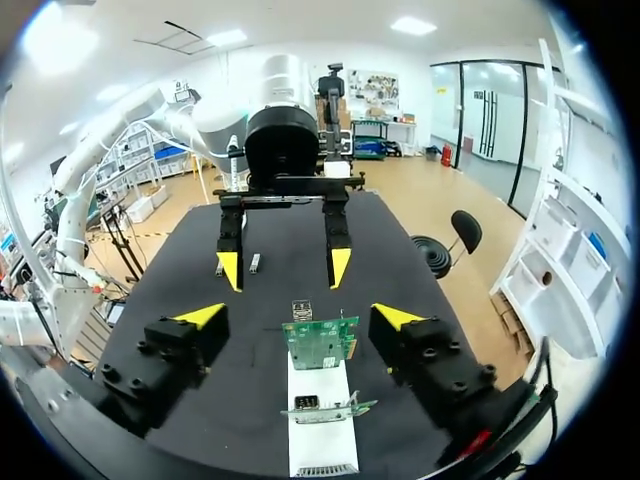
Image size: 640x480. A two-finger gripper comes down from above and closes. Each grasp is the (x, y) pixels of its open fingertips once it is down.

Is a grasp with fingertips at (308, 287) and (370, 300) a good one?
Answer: No

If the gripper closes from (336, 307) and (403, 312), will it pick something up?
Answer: No

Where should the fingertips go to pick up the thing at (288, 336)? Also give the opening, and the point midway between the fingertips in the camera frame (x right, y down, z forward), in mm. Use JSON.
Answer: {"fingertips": [[289, 321], [362, 332]], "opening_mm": 71, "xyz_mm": [18, 90, 187]}

